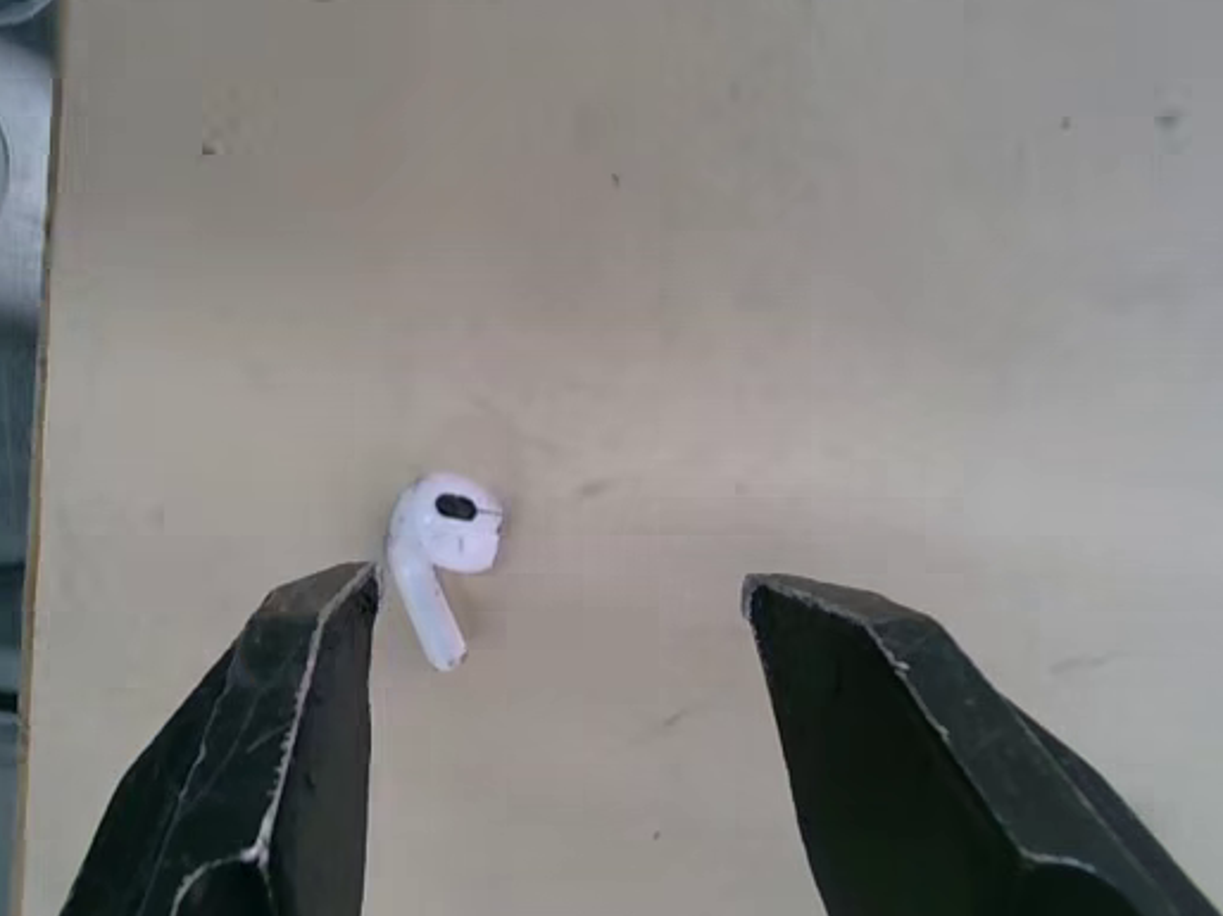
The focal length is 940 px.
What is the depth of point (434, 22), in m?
0.13
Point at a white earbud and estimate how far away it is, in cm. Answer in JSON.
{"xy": [446, 522], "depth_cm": 14.0}
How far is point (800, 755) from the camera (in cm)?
9.0
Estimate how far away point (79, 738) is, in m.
0.14
